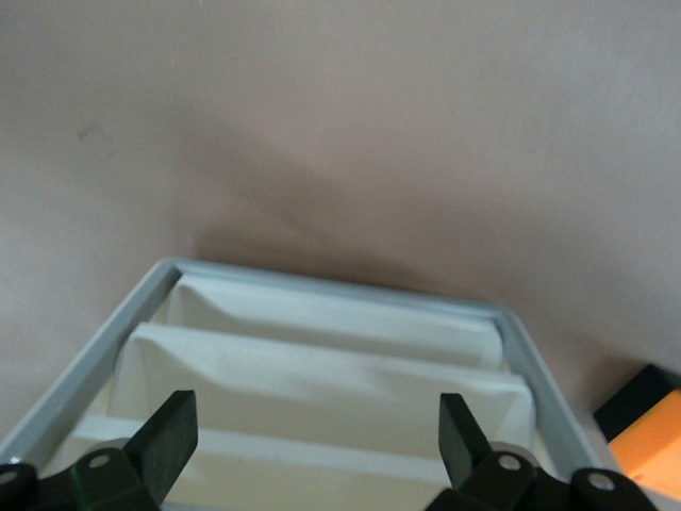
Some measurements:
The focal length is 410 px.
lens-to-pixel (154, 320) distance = 0.283 m
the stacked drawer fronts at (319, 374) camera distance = 0.257 m
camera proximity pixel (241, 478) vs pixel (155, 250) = Pixel (241, 478)
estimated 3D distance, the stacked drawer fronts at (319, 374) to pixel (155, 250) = 0.176 m
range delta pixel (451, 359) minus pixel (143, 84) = 0.049 m
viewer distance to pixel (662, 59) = 0.243 m
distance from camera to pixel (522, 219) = 0.297 m
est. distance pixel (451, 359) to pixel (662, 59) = 0.236 m
